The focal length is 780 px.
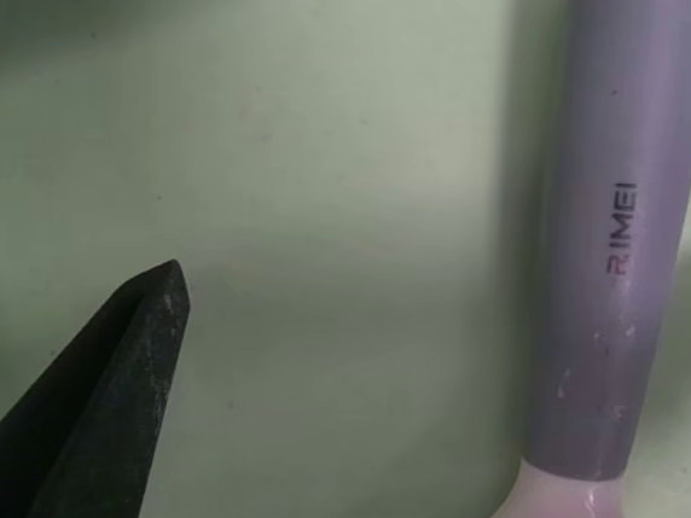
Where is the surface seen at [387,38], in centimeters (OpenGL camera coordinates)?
(0.8, 3.8, -13.7)

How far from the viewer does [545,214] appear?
0.125 m

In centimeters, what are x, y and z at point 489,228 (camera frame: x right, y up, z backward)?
(2.6, 0.5, -13.7)

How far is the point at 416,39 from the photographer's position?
5.39 inches

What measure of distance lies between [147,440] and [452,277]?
0.059 m

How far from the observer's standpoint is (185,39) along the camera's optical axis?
0.463 feet

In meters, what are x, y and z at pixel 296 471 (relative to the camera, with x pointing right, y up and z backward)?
(-0.009, -0.039, -0.143)

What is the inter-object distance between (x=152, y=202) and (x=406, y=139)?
1.83 inches

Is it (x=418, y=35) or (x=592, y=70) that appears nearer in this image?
(x=592, y=70)

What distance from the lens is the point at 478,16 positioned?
0.135 m

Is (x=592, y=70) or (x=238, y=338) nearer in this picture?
(x=592, y=70)

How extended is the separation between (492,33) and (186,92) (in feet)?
0.178

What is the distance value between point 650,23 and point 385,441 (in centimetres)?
8.2

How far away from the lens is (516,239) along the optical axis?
0.136 m

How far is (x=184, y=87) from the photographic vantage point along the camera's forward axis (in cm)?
14.2

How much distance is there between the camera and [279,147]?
14.0 cm

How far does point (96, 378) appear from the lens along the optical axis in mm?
96

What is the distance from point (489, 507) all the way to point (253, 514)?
4.4 centimetres

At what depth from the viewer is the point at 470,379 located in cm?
13.8

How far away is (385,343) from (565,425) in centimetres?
3.5

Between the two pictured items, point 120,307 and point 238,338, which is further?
point 238,338
